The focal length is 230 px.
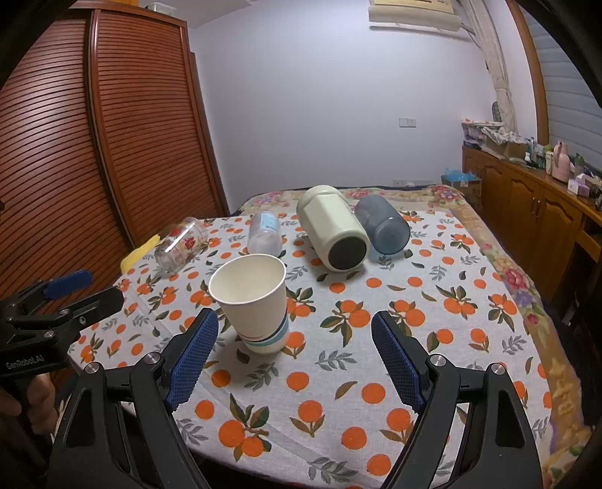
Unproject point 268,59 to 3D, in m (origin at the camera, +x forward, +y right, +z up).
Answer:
(1.637, -0.249, 1.805)

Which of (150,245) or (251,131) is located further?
(251,131)

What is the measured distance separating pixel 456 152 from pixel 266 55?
6.814 feet

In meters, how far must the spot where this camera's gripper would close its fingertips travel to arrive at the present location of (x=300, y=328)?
0.127

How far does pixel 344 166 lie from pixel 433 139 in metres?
0.958

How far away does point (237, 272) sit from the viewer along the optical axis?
0.729 ft

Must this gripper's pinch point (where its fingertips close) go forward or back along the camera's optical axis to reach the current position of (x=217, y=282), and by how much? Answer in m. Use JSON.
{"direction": "forward", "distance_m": 0.075}

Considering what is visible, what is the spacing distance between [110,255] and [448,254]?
1.053 meters

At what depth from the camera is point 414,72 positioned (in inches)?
56.30

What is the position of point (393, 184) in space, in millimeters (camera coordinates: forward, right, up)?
(2103, 981, 649)

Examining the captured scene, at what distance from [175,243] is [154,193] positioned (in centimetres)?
73.3

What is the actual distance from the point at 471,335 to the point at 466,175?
1.983 meters

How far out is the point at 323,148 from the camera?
6.771 ft

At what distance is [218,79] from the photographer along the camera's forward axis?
1815mm

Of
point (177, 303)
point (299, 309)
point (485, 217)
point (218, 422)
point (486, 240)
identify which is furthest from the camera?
point (485, 217)

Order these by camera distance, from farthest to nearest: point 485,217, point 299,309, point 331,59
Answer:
point 331,59 > point 485,217 > point 299,309

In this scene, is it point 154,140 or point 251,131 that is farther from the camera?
point 251,131

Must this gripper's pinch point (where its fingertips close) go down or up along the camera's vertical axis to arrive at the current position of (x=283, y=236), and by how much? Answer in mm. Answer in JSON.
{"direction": "up", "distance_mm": 60}

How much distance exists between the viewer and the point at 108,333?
25.3 cm

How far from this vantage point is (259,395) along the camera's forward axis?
17.9cm

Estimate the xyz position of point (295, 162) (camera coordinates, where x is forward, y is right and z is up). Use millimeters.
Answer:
(2199, 4, 866)

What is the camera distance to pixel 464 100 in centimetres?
141.8

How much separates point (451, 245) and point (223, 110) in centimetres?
242.2

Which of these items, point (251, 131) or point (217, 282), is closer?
point (217, 282)

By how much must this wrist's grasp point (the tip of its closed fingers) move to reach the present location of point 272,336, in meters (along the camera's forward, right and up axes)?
(0.073, -0.022, -0.043)

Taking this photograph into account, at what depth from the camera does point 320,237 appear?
301 mm

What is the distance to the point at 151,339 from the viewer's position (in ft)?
0.807
